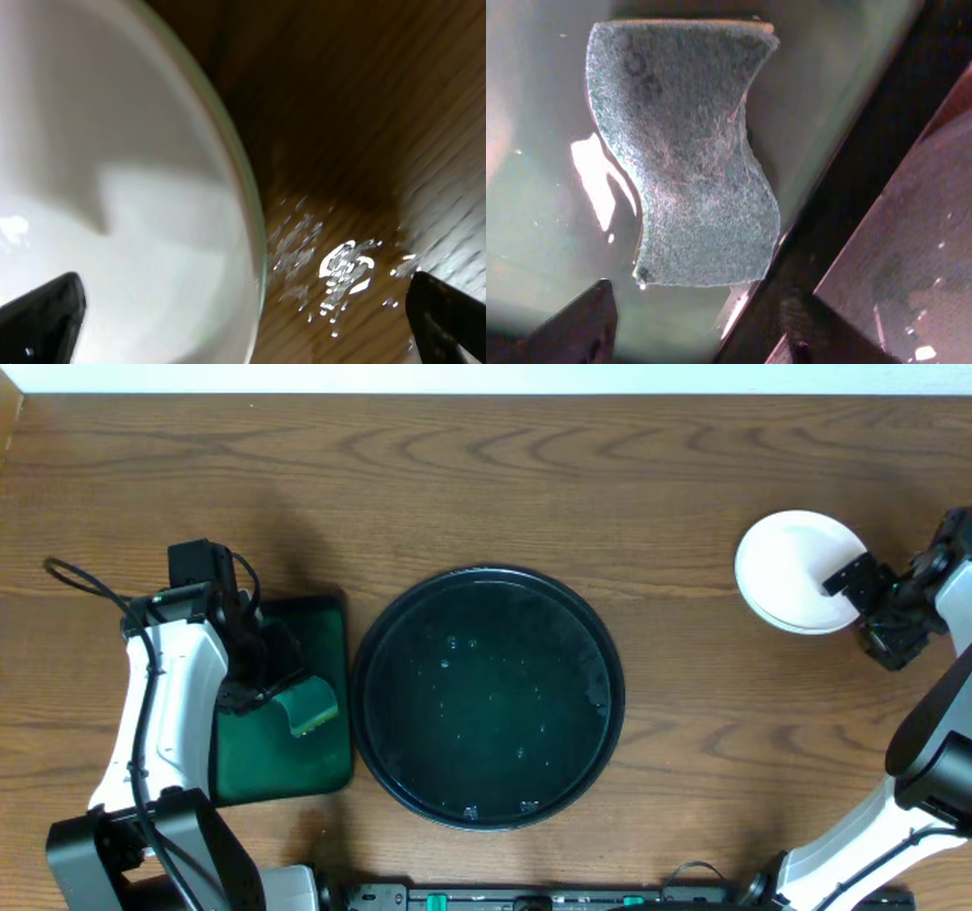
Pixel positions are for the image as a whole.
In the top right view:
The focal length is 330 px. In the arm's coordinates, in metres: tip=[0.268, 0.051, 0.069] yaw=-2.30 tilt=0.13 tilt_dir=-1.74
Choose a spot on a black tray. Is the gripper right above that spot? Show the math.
Black tray: pixel (941, 252)
Where the gripper would land: (684, 213)
Gap right in the image ≈ 0.160 m
Gap up in the image ≈ -0.047 m
Image right, in the arm's axes = (cos(yaw), sin(yaw)) = (cos(-2.30), sin(-2.30)) = (-0.666, -0.746)
Image up, in the arm's axes = (-sin(yaw), cos(yaw)) = (0.746, -0.666)
Move = gap right × image right + gap up × image up = 0.160 × (-0.666, -0.746) + (-0.047) × (0.746, -0.666) = (-0.142, -0.088) m
Goal = tip + move = (0.268, 0.051) + (-0.142, -0.088) = (0.126, -0.037) m
Length of the move = √((-0.142)² + (-0.088)²) = 0.167 m
Lined up (within 0.02 m)? 0.167 ≥ 0.02, so no
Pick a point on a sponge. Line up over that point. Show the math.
Sponge: pixel (688, 152)
Where the gripper would land: (684, 213)
Gap right in the image ≈ 0.002 m
Gap up in the image ≈ 0.028 m
Image right, in the arm's axes = (cos(yaw), sin(yaw)) = (cos(-2.30), sin(-2.30)) = (-0.666, -0.746)
Image up, in the arm's axes = (-sin(yaw), cos(yaw)) = (0.746, -0.666)
Move = gap right × image right + gap up × image up = 0.002 × (-0.666, -0.746) + 0.028 × (0.746, -0.666) = (0.020, -0.020) m
Goal = tip + move = (0.268, 0.051) + (0.020, -0.020) = (0.288, 0.031) m
Length of the move = √(0.020² + (-0.020)²) = 0.028 m
Lined up already (within 0.02 m)? 0.028 ≥ 0.02, so no
